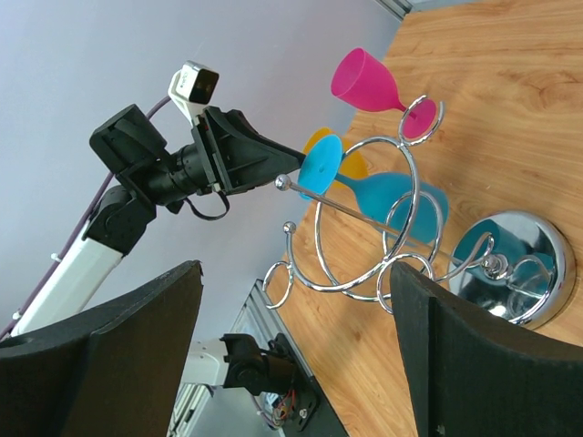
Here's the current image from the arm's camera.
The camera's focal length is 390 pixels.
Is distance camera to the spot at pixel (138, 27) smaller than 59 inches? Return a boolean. true
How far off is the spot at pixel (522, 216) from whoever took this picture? about 17.2 inches
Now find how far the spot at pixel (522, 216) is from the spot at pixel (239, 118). about 13.9 inches
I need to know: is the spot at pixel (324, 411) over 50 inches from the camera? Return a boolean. false
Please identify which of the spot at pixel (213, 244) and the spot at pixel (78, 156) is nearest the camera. the spot at pixel (78, 156)
